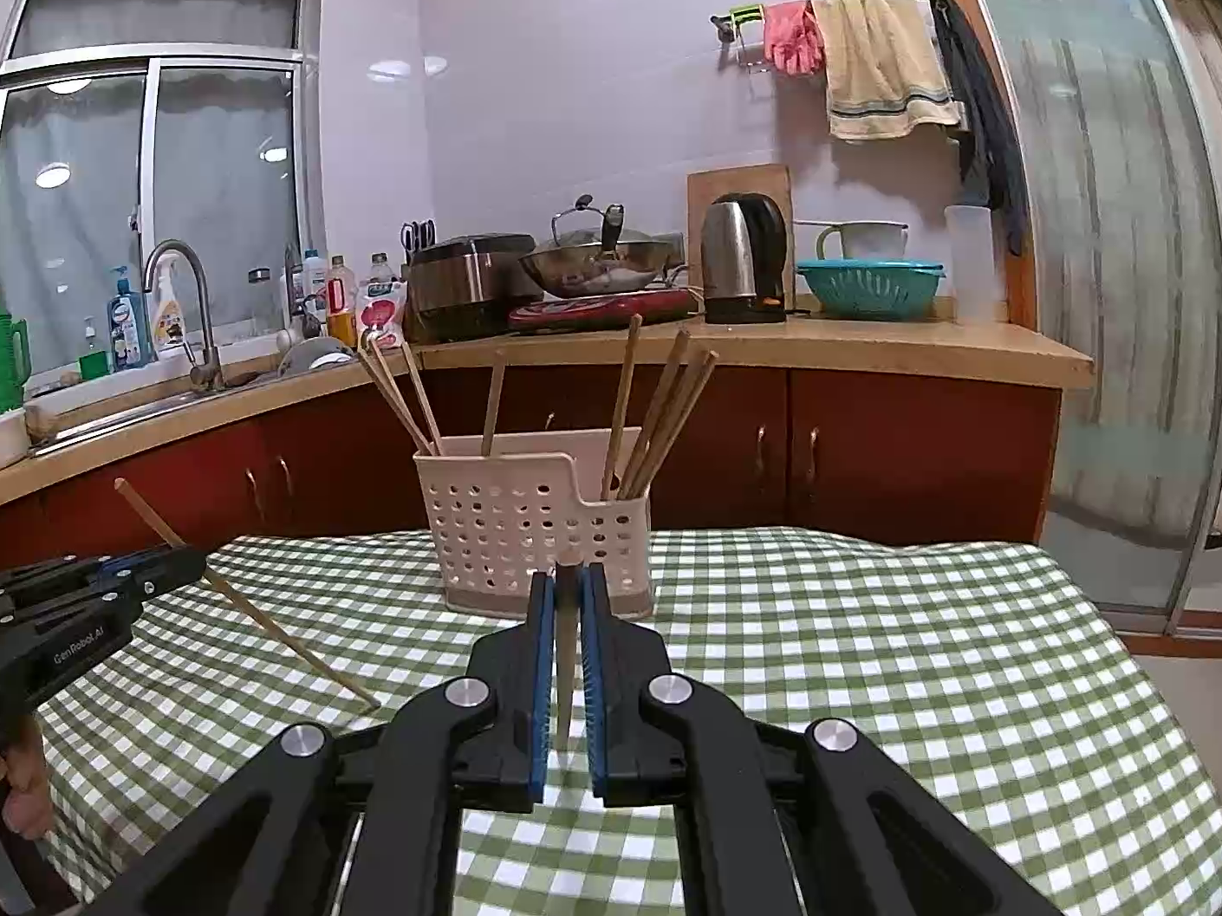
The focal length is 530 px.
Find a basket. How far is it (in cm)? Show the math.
Pixel: (510, 514)
Edge pixels: (431, 531), (649, 521)
Size in pixels = √((649 - 431)² + (531 - 521)²) = 218 px
Physical size ≈ 18.2 cm
Depth = focal length × physical size / size in pixels = 530 × 18.2 / 218 = 44.2 cm
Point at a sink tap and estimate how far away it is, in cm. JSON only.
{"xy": [206, 377], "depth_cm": 105.9}
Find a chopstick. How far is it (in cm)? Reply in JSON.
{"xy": [606, 478], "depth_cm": 38.5}
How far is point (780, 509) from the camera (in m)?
0.70
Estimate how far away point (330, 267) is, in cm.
129.3
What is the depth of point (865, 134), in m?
0.83
